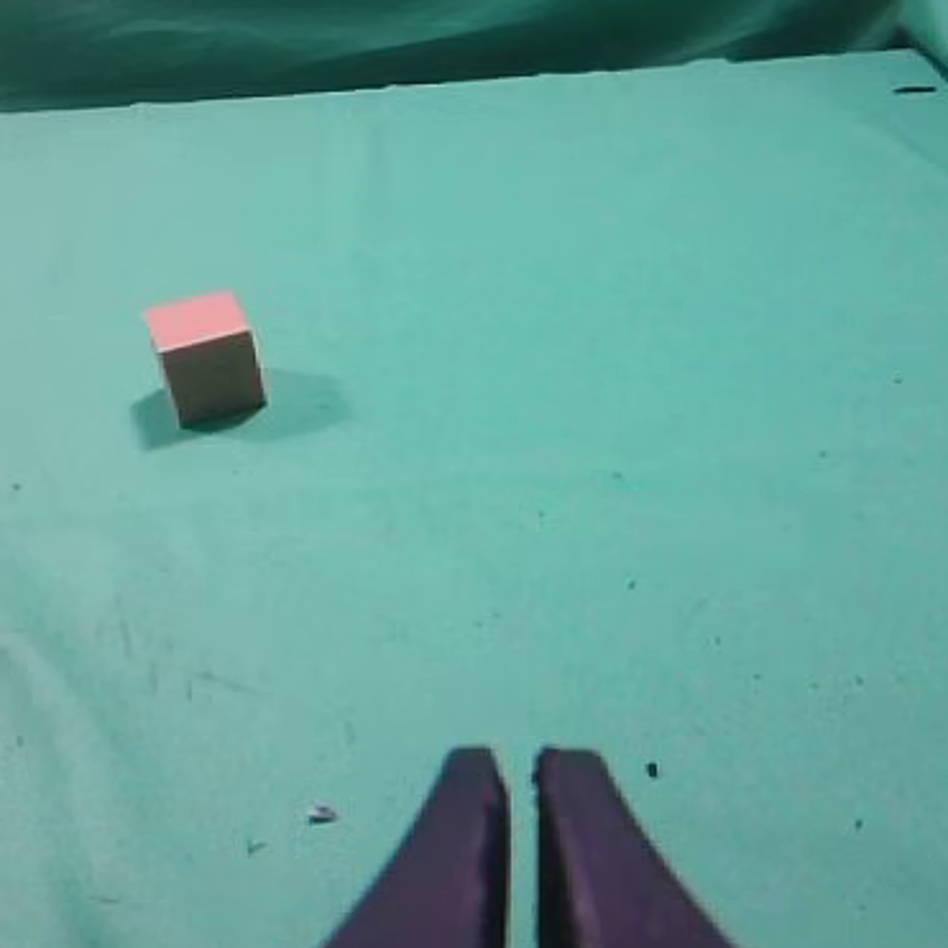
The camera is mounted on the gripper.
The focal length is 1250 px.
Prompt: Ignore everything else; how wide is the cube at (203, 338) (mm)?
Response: ~28 mm.

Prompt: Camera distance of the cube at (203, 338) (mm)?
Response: ~382 mm.

